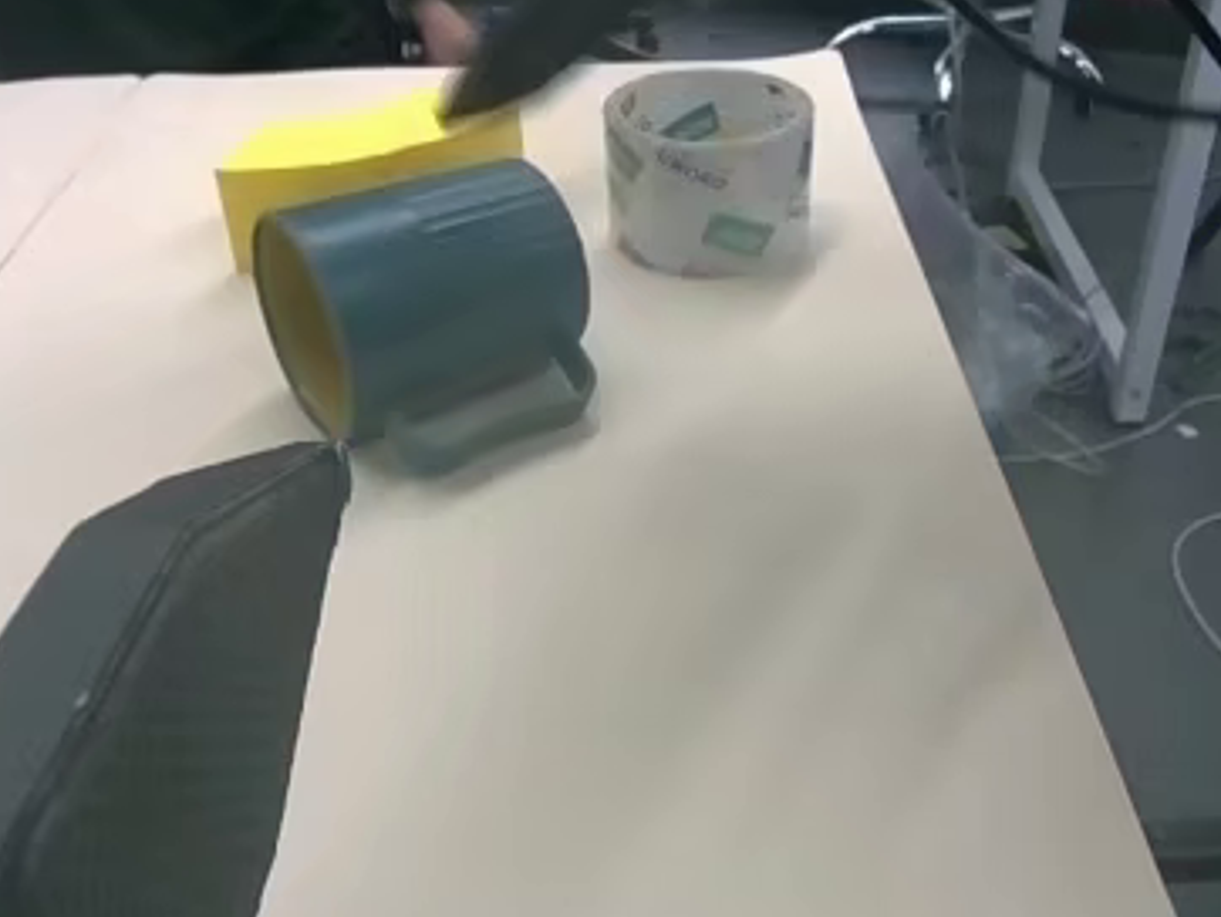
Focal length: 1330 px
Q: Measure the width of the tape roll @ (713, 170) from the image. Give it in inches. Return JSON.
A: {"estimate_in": 3}
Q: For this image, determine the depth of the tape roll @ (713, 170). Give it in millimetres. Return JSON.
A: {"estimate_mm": 552}
